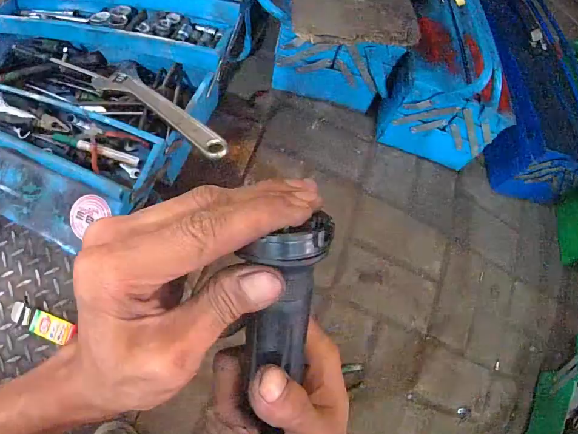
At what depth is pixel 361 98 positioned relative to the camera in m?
0.70

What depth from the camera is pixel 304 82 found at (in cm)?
69.4

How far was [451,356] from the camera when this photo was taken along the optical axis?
2.119 feet

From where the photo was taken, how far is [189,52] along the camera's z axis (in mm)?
583

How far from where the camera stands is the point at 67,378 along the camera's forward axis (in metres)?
0.16

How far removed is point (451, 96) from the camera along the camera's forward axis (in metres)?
0.56

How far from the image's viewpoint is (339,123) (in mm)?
749

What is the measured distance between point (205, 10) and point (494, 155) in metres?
0.65

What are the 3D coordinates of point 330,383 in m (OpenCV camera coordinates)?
(0.029, 0.094, 0.204)

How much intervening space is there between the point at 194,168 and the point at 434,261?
1.600 ft

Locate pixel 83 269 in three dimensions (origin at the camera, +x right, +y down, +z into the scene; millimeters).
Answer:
(-79, 20, 129)

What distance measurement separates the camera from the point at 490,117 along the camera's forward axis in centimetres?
57.0

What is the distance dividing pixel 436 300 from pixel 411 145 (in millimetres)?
296

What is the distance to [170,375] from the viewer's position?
0.453ft

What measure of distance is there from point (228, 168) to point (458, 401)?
24.60 inches

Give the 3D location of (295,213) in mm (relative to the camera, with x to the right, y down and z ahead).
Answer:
(3, -1, 151)
